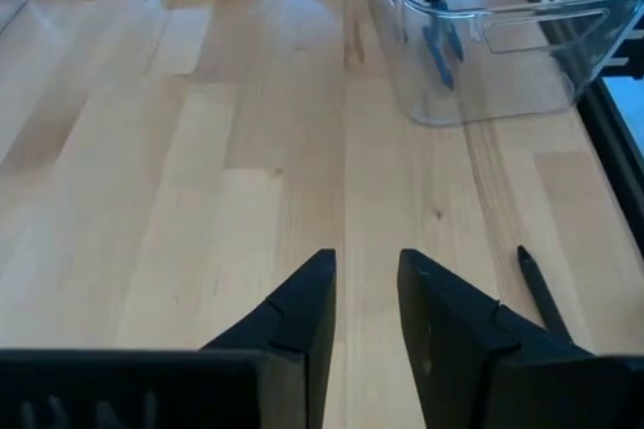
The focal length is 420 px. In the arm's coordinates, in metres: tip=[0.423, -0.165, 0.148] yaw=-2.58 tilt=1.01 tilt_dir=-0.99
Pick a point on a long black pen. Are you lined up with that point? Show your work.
Long black pen: at (544, 303)
Going straight down, the gripper lands at: (359, 404)
Offset right in the picture ≈ 0.112 m
Offset up in the picture ≈ 0.052 m
Picture right, in the arm's axes = (cos(yaw), sin(yaw)) = (cos(-2.58), sin(-2.58)) = (-0.846, -0.533)
Picture up, in the arm's axes = (-sin(yaw), cos(yaw)) = (0.533, -0.846)
Move = offset right × picture right + offset up × picture up = 0.112 × (-0.846, -0.533) + 0.052 × (0.533, -0.846) = (-0.067, -0.104) m
New position = tip + move = (0.423, -0.165) + (-0.067, -0.104) = (0.356, -0.269) m
Distance to move = √((-0.067)² + (-0.104)²) = 0.124 m
Lined up (within 0.02 m)? 0.124 ≥ 0.02, so no
